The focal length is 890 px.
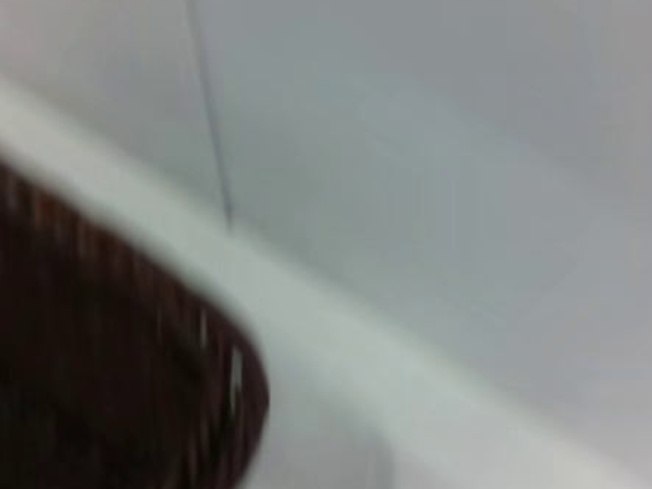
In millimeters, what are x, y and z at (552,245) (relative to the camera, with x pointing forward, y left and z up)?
(350, -89, 0)

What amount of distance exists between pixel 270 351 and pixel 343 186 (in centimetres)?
11.3

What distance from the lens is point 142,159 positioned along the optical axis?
1.742ft

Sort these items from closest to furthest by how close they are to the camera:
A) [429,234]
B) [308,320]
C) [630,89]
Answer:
[630,89]
[429,234]
[308,320]

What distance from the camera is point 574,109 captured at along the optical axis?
301 mm

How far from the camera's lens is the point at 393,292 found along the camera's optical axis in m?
0.449

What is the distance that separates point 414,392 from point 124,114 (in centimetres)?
22.6

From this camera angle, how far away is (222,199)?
501 millimetres

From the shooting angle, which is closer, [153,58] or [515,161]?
[515,161]

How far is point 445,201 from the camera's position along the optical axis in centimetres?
37.6

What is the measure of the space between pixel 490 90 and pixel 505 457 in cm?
20.4

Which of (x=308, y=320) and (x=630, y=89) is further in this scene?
(x=308, y=320)

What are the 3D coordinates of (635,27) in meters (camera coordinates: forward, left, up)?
(0.266, -0.092, 0.065)

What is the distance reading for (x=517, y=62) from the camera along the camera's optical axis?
30.3 cm

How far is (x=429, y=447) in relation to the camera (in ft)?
1.467

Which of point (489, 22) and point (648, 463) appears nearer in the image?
point (489, 22)

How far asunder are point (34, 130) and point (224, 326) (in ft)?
0.980

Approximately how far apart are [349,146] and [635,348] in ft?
0.479

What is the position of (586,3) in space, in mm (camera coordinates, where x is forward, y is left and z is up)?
(272, -79, 73)

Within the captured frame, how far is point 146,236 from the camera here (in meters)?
0.522

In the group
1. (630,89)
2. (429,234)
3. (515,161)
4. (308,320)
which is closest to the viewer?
(630,89)

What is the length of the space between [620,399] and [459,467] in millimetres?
92

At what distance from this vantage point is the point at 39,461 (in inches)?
17.03
